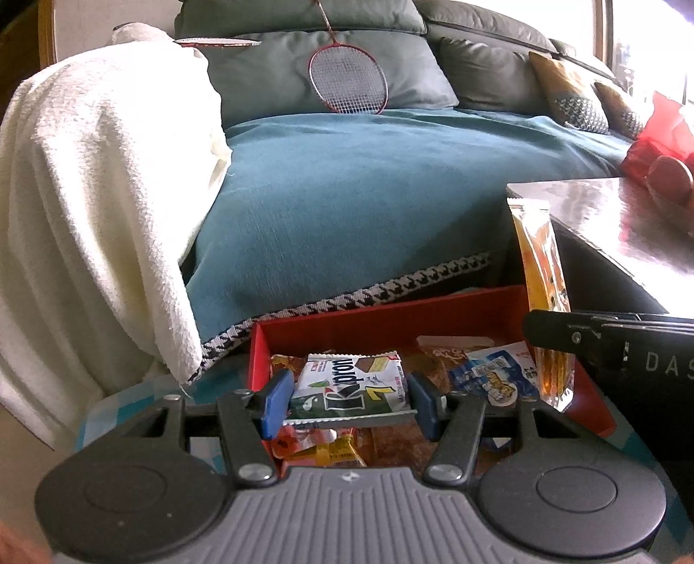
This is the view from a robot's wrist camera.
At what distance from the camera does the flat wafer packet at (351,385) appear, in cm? 14.3 centimeters
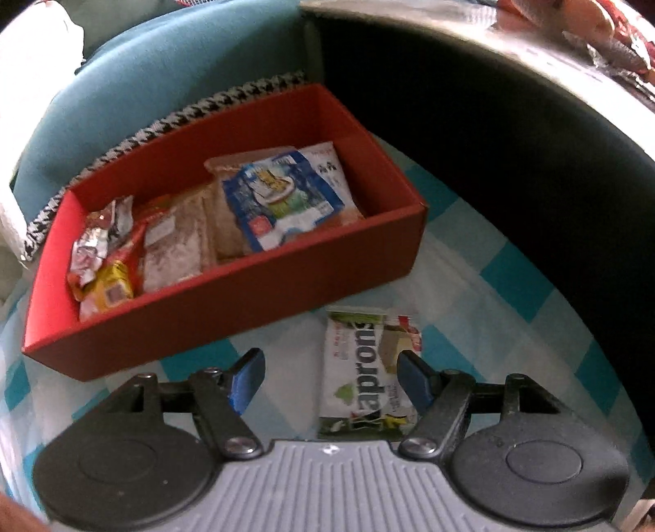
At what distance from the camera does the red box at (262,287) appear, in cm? 15.8 centimeters
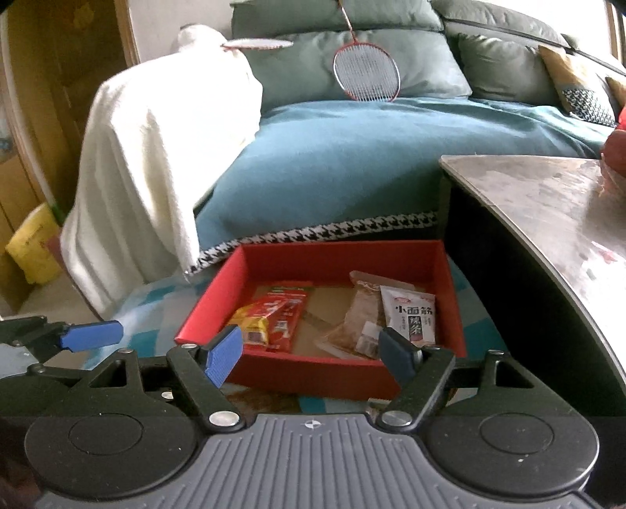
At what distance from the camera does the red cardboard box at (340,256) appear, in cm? 38.3 centimeters
